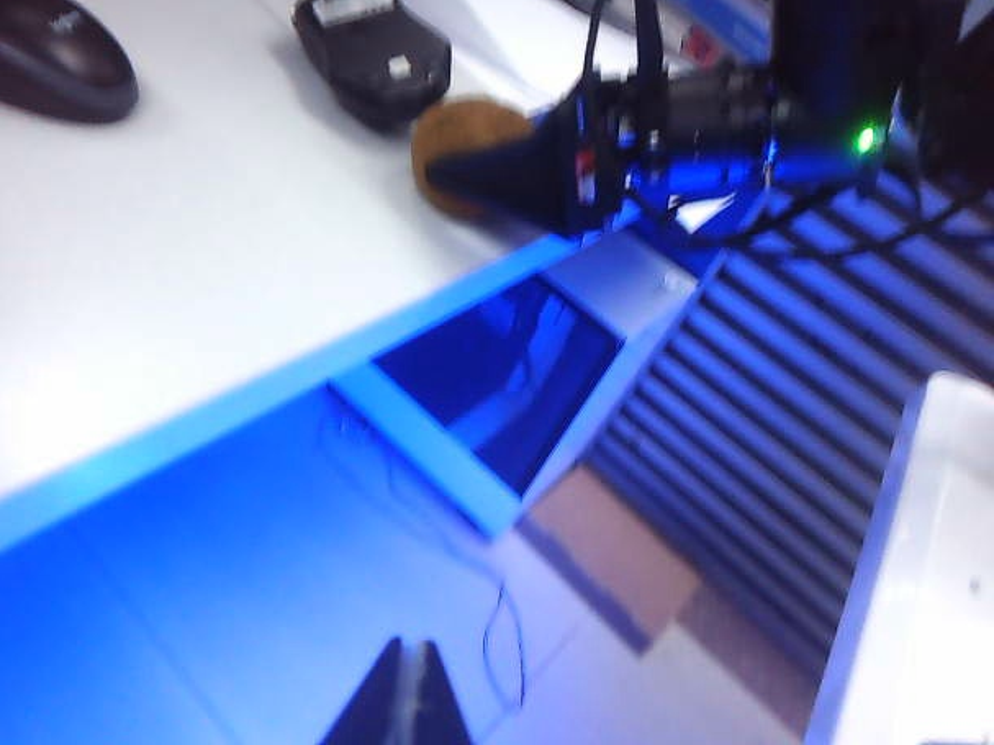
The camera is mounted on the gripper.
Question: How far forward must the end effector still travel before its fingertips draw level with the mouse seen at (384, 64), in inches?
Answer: The mouse seen at (384, 64) is 13.9 in ahead.

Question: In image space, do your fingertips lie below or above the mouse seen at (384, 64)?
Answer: The fingertips appear below the mouse seen at (384, 64) in the image.

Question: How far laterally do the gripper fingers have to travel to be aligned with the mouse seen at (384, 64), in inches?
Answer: For the mouse seen at (384, 64): 1.8 in to the left.

